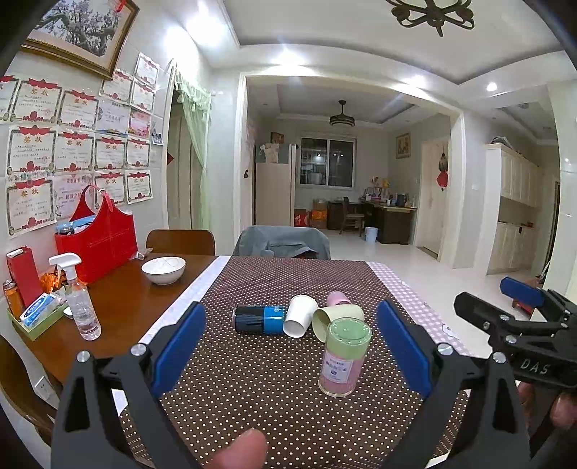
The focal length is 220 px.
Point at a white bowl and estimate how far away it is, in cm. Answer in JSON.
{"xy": [155, 267], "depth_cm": 71.3}
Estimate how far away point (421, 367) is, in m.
0.065
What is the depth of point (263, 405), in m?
0.285
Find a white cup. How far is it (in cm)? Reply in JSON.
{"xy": [301, 308], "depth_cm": 48.5}
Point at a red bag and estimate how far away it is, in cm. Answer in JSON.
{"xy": [107, 243], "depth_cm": 69.5}
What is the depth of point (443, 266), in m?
2.886
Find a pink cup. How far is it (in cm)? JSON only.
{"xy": [335, 298], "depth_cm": 54.7}
